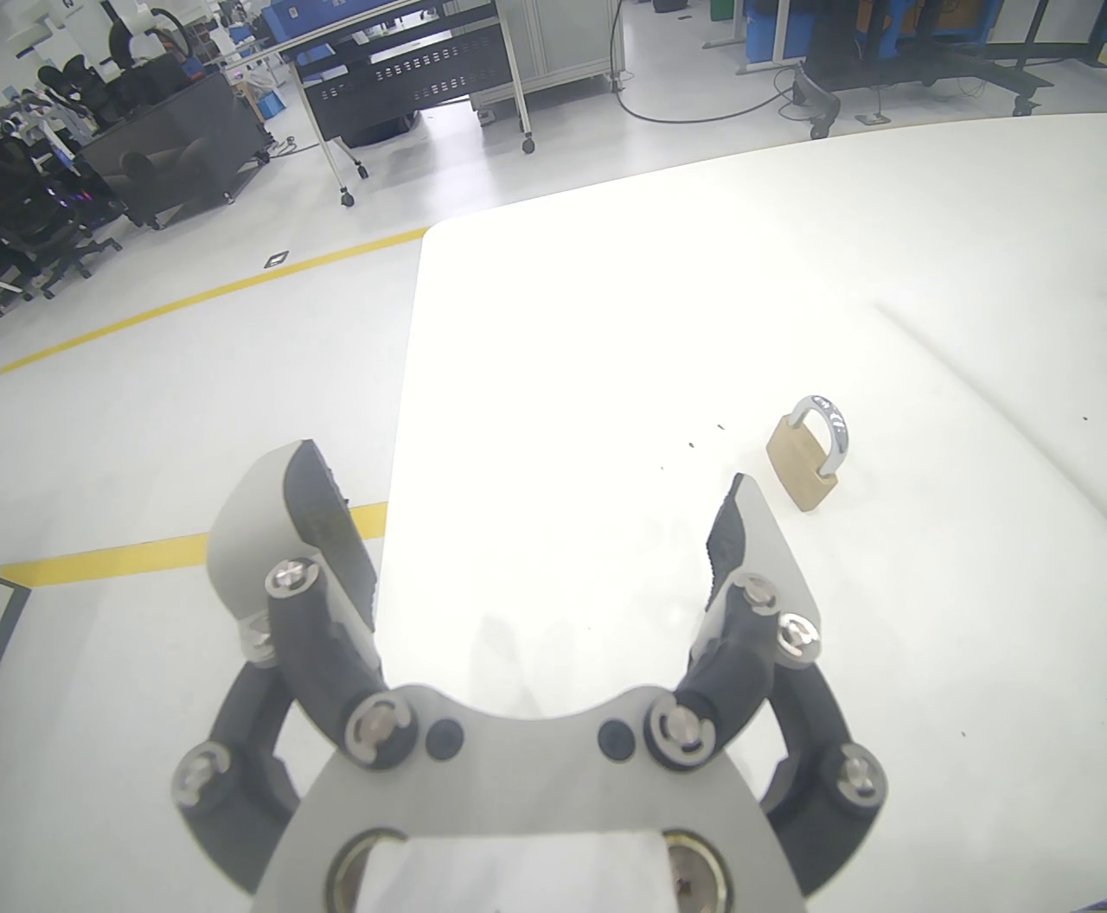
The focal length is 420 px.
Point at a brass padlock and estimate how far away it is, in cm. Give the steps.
Position in the image: (803, 462)
Edges: (779, 419), (837, 477)
Size in the image = √((837 − 779)² + (477 − 419)²) = 82 px
Actual size ≈ 4.2 cm
Depth = focal length × actual size ÷ size in the image = 420 × 4.2 ÷ 82 = 21.5 cm
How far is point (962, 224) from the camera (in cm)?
31.6
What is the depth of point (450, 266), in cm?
42.2
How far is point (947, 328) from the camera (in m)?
0.267
